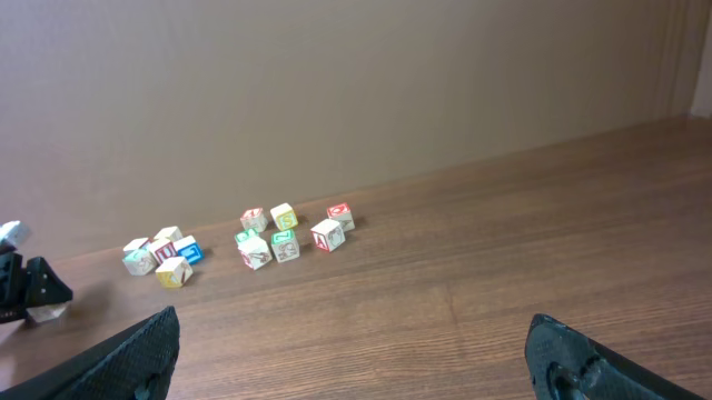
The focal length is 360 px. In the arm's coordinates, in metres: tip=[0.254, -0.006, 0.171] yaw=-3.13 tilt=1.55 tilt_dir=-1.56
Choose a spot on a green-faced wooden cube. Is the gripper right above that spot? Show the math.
Green-faced wooden cube: at (285, 246)
Spot straight below the gripper: below the image
Gap right in the image ≈ -0.132 m
Gap up in the image ≈ 0.329 m
Image right, in the arm's axes = (cos(yaw), sin(yaw)) = (cos(-3.13), sin(-3.13)) = (-1.000, -0.012)
Image up, in the arm's axes = (-sin(yaw), cos(yaw)) = (0.012, -1.000)
Move = gap right × image right + gap up × image up = -0.132 × (-1.000, -0.012) + 0.329 × (0.012, -1.000) = (0.136, -0.327) m
Goal = tip + move = (0.254, -0.006) + (0.136, -0.327) = (0.390, -0.333) m
Distance to move = √(0.136² + (-0.327)²) = 0.354 m
Lined up (within 0.02 m)? 0.354 ≥ 0.02, so no
